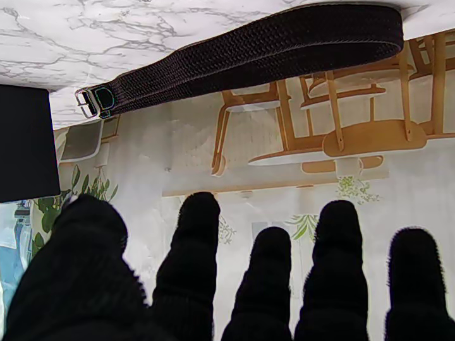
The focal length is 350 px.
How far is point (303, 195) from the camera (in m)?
0.670
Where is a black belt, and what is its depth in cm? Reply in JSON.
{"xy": [319, 37], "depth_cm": 29.3}
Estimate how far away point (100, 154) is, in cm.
93.7
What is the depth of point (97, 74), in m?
0.428
